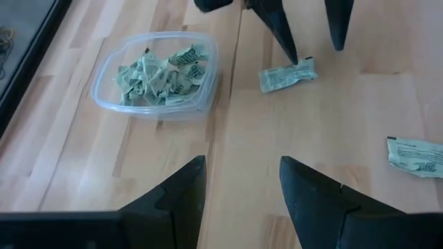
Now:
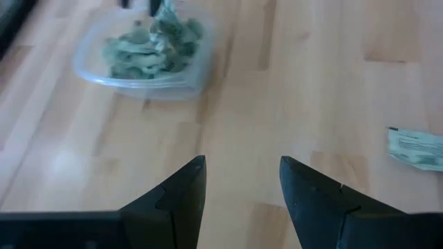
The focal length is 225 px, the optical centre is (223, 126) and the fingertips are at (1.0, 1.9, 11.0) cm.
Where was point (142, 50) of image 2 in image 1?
[152, 76]
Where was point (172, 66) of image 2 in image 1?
[181, 89]
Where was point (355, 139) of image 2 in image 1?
[356, 150]
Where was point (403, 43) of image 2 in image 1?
[396, 55]
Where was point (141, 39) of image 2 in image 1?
[150, 66]
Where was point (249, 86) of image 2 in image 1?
[254, 105]
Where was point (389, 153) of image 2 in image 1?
[388, 162]
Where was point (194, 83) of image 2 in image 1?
[202, 105]
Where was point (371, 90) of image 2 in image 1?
[368, 103]
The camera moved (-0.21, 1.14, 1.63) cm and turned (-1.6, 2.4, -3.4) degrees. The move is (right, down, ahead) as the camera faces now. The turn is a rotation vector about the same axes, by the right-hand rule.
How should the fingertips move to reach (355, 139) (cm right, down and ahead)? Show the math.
Same point in image 1: (356, 150)
Lens distortion: small
With the camera's turn undone = (356, 150) rotated by (1.6, -2.4, 3.4) degrees = (342, 151)
Disparity in x = 342 - 355 = -13 px
Pixels from centre = 342 - 223 = 119 px
Depth = (focal length * move right - pixels from centre * move ahead) / disparity = (225 * (-0.21) - 119 * 1.63) / (-13) = (-47.25 - 193.97) / (-13) = -241.22 / (-13) = 18.6 cm
Right of the camera ~ 11.1 cm
Down from the camera ~ 1.1 cm
From the fingertips = (right, down, depth) - fingertips = (11.1, 1.1, 18.6) - (1.0, 1.9, 11.0) = (10.1, -0.8, 7.6) cm
If I closed now, would that point be between the fingertips? no
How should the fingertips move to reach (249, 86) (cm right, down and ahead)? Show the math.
Same point in image 1: (254, 105)
Lens distortion: small
With the camera's turn undone = (254, 105) rotated by (1.6, -2.4, 3.4) degrees = (246, 100)
Disparity in y = 100 - 86 = 14 px
Pixels from centre = 100 - 126 = -26 px
Depth = (focal length * move down - pixels from centre * move ahead) / disparity = (225 * 1.14 - (-26) * 1.63) / 14 = (256.5 - (-42.38)) / 14 = 298.88 / 14 = 21.3 cm
Right of the camera = (x - centre x) * depth / focal length = (249 - 223) * 21.3 / 225 = 2.5 cm
Down from the camera = (y - centre y) * depth / focal length = (86 - 126) * 21.3 / 225 = -3.8 cm
From the fingertips = (right, down, depth) - fingertips = (2.5, -3.8, 21.3) - (1.0, 1.9, 11.0) = (1.5, -5.7, 10.3) cm
If I closed now, would that point be between the fingertips? no
